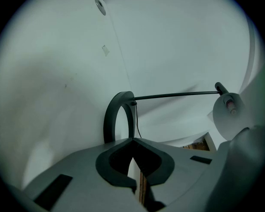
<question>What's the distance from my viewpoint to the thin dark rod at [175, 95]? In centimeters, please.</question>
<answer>19.1 cm</answer>
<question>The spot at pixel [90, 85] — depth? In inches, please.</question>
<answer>3.0 in</answer>
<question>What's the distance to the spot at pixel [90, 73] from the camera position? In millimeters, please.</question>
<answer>75 mm</answer>
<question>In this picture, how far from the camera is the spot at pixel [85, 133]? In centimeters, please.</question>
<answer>6.0 cm</answer>
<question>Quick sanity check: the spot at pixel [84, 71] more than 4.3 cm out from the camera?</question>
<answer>yes</answer>
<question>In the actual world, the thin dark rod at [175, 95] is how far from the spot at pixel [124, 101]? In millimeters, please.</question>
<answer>170 mm</answer>
